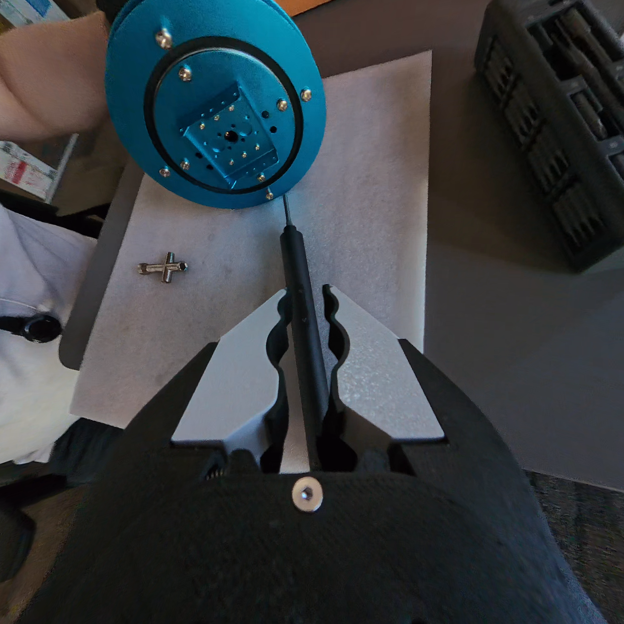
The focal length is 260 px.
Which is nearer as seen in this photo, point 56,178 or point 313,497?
point 313,497

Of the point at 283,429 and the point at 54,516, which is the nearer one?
the point at 283,429

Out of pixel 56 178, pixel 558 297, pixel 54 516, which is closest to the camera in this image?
pixel 558 297

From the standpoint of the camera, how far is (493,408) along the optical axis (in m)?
0.13

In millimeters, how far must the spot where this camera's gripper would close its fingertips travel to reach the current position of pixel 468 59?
215

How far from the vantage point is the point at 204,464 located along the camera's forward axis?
2.30 inches

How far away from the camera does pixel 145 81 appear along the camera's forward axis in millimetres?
126

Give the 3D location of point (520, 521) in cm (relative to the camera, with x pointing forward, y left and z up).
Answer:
(5.0, -4.0, -4.0)

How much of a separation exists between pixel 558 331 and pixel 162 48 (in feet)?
0.76

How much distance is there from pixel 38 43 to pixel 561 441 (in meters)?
0.56

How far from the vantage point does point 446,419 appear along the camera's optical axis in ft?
0.22

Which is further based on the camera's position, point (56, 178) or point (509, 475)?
point (56, 178)

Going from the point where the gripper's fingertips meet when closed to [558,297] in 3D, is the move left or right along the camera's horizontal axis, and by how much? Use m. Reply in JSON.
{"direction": "right", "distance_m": 0.131}

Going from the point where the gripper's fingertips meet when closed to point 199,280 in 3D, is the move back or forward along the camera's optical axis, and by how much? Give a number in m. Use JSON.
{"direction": "forward", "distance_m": 0.061}

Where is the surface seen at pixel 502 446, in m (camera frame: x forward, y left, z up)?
(0.062, -0.045, -0.032)

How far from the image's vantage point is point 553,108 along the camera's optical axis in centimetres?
12.9

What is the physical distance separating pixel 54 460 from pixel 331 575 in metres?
0.54

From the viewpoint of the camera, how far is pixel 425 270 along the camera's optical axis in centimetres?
15.9

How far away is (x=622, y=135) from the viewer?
11.3 centimetres

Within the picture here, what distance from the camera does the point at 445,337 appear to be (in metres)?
0.15

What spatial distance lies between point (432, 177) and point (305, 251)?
0.10 meters

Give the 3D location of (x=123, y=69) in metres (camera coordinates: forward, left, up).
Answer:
(0.121, 0.087, 0.112)

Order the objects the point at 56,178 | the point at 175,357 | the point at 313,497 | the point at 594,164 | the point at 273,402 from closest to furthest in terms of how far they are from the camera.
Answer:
the point at 313,497 < the point at 273,402 < the point at 594,164 < the point at 175,357 < the point at 56,178

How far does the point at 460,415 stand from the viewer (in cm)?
6.9

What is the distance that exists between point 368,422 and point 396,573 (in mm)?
29

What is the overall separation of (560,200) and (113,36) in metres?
0.22

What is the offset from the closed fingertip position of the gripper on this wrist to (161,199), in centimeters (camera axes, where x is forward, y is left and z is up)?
(10.5, 14.6, 9.7)
